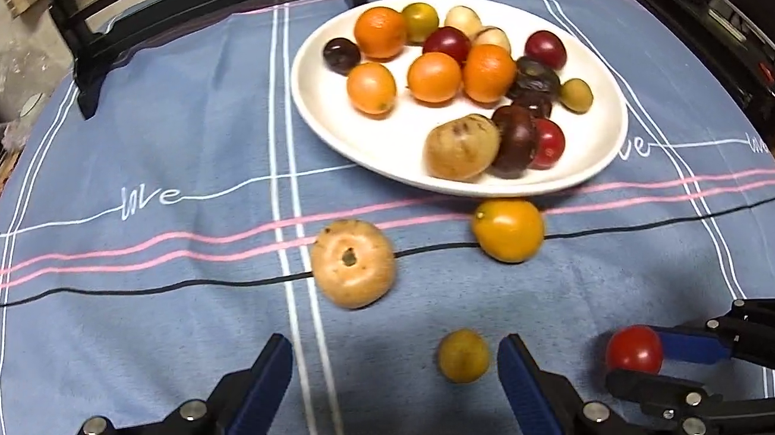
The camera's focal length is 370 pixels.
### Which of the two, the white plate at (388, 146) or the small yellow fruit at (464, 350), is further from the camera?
The white plate

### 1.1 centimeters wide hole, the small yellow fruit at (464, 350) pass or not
No

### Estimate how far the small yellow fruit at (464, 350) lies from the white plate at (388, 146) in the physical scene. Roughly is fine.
Around 0.14 meters

